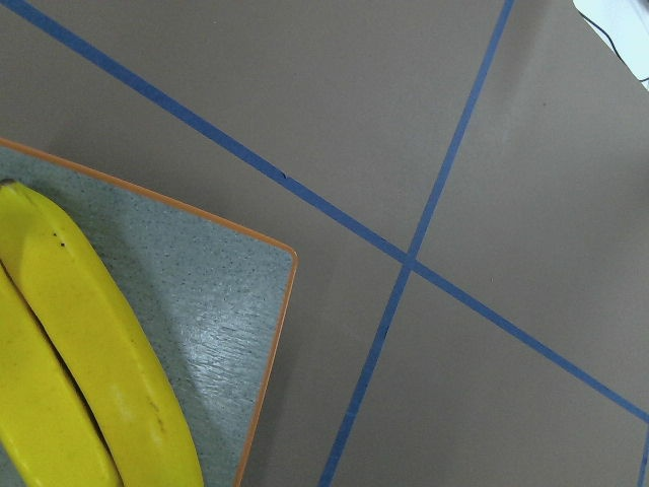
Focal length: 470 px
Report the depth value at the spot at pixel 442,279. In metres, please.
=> 0.430 m
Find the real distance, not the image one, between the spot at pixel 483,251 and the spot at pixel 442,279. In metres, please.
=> 0.059 m
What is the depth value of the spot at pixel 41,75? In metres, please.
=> 0.294 m
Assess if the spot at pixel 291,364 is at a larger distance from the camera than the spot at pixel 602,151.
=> no
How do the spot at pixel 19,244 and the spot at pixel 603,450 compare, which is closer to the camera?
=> the spot at pixel 19,244
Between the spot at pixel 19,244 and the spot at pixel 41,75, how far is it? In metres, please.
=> 0.137 m
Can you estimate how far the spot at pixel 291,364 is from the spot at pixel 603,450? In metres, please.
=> 0.394 m
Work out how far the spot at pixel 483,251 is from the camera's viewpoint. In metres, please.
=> 0.457 m
